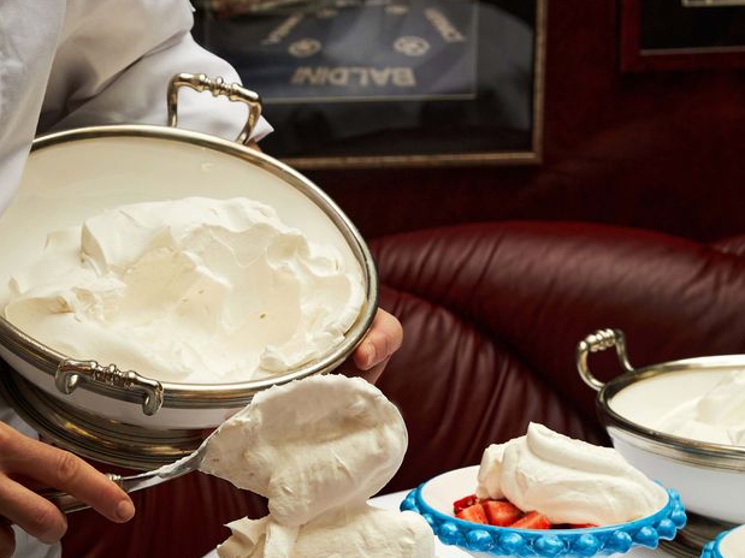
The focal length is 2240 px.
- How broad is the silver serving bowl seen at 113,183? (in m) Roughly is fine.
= 0.3
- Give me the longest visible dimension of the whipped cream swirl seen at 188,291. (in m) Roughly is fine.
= 0.2
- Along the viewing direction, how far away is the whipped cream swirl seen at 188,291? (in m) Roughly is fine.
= 1.4
